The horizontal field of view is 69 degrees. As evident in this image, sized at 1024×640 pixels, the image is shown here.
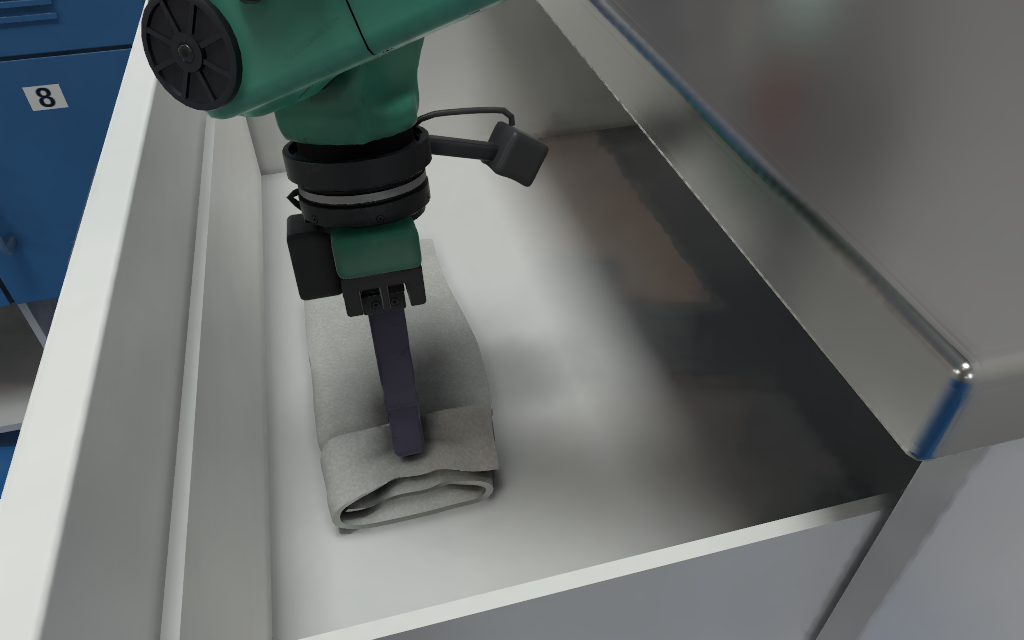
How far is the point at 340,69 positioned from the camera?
244mm

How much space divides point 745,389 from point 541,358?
0.142 meters

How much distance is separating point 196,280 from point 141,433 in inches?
5.20

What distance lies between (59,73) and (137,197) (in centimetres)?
73.5

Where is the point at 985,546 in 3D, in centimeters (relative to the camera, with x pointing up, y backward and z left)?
(-8.2, -26.9, -17.1)

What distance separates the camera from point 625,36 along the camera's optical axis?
321 mm

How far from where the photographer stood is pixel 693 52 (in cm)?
30.0

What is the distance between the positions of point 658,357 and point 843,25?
0.869 ft

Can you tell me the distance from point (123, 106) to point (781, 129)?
303mm

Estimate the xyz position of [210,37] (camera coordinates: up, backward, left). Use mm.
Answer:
(95, -249, 101)

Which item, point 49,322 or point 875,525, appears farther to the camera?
point 49,322

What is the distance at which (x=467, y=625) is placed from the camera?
0.817 feet

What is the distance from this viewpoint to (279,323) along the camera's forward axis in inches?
22.10

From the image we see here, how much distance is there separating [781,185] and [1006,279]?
0.065m

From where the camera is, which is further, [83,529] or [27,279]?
[27,279]

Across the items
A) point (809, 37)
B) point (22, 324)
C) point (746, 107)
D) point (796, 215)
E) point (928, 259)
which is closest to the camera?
point (928, 259)

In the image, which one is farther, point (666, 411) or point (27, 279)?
point (27, 279)

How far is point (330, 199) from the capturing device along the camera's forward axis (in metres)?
0.339

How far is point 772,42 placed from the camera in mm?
307

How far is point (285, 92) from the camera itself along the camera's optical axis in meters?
0.255

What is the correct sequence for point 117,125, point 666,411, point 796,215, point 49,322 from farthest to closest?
point 49,322 > point 666,411 > point 117,125 > point 796,215

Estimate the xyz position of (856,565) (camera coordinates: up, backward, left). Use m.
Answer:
(-0.100, -0.302, -0.140)

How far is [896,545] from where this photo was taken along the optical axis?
0.266m
